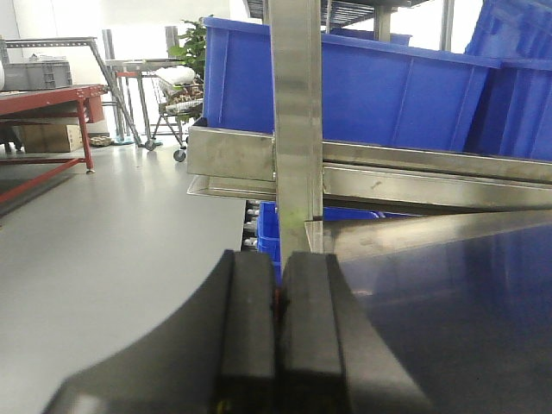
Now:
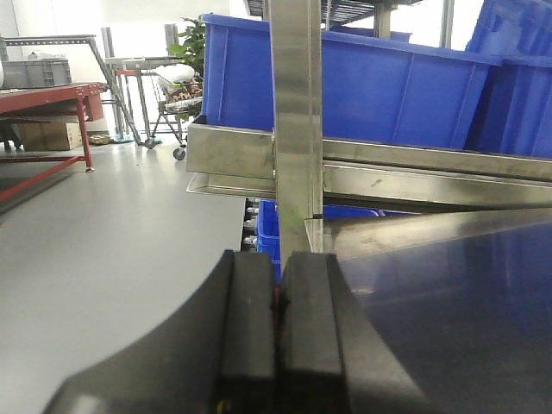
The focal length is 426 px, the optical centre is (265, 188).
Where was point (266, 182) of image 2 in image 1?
[266, 184]
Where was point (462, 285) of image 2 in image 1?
[461, 286]
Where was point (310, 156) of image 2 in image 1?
[310, 158]
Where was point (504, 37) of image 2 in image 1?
[504, 40]
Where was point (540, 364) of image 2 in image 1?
[538, 365]
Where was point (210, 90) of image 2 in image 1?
[211, 92]
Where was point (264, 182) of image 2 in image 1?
[264, 184]
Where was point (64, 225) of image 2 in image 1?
[64, 227]
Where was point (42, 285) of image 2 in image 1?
[43, 286]
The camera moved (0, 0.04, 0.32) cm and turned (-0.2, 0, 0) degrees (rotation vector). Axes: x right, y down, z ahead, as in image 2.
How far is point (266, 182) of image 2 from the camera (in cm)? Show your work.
In image 1: (266, 184)
Lens distortion: small
With the camera's turn undone = (266, 184) rotated by (0.2, 0, 0) degrees = (266, 183)
Shift in y = 183 - 182 = 1 px, too small to triangulate
Estimated depth ~ 61.3 cm
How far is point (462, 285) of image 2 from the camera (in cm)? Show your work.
In image 1: (461, 286)
Lens distortion: small
With the camera's turn undone = (461, 286) rotated by (0.2, 0, 0) degrees = (461, 284)
Shift in x = 461 - 462 = -1 px, too small to triangulate
Estimated depth ~ 39.6 cm
